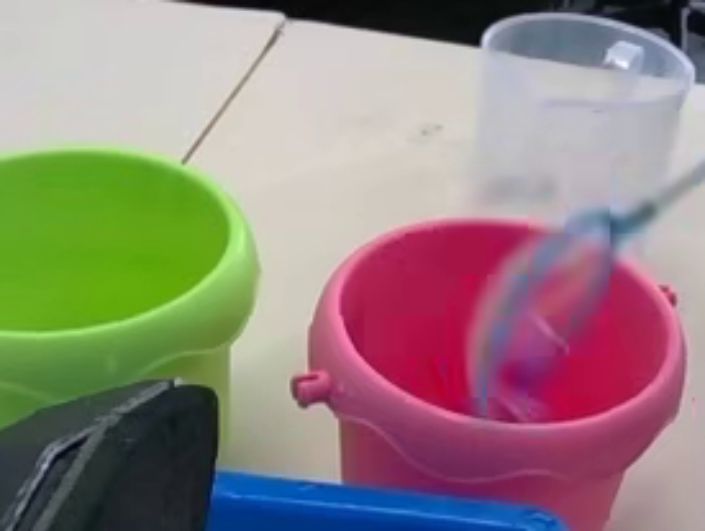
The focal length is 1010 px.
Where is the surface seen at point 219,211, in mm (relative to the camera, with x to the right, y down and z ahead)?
(-44, -18, 355)

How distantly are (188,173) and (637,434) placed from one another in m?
0.184

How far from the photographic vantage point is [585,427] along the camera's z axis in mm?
274

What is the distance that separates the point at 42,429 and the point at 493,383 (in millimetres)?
260

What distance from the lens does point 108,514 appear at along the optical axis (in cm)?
7.4

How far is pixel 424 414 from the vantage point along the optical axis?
269 mm

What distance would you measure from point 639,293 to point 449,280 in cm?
6.7

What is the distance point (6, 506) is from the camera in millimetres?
71

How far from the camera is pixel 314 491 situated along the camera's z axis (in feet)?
0.867

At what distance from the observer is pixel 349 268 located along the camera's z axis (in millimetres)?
317

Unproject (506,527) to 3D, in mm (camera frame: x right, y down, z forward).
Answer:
(38, 66, 248)

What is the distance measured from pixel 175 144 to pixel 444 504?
15.57 inches

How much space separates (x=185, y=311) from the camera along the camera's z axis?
31.9 centimetres

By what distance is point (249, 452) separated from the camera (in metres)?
0.375

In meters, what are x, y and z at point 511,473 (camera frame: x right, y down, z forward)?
(0.043, 0.058, 0.276)

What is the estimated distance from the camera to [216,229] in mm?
359
